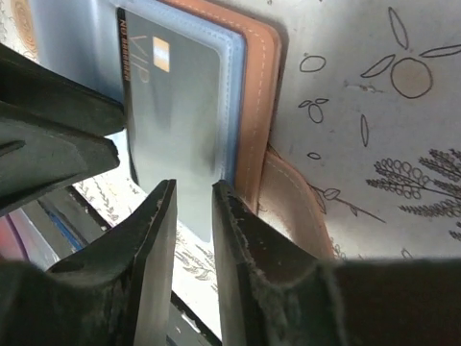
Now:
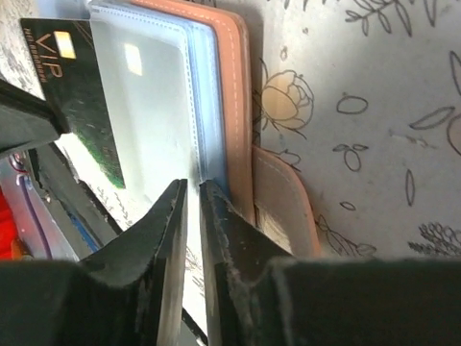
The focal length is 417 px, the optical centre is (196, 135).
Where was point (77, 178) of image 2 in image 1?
hidden
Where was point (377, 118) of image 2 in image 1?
[334, 72]
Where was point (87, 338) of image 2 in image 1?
on the gripper
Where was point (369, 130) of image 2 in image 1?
[328, 84]
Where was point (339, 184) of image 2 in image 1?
[305, 137]
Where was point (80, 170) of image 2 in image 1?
hidden
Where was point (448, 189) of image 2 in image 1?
[394, 127]
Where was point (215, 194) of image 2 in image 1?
moved
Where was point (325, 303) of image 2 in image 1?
on the gripper
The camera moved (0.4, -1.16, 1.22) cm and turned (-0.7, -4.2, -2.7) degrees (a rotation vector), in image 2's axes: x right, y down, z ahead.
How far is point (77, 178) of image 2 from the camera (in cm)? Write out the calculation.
Same point in image 1: hidden, so can't triangulate
Depth ≈ 32.4 cm
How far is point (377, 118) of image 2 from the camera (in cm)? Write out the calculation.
Same point in image 1: (334, 72)
Lens distortion: small
With the camera's turn undone = (334, 72) rotated by (0.7, 4.2, 2.7) degrees = (372, 72)
Shift in y = 72 - 118 = -46 px
Pixels from centre = 72 - 135 = -63 px
Depth = (focal length × move down - pixels from centre × move ahead) / shift = (417 × (-1.16) - (-63) × 1.22) / (-46) = (-483.72 - (-76.86)) / (-46) = -406.86 / (-46) = 8.8 cm
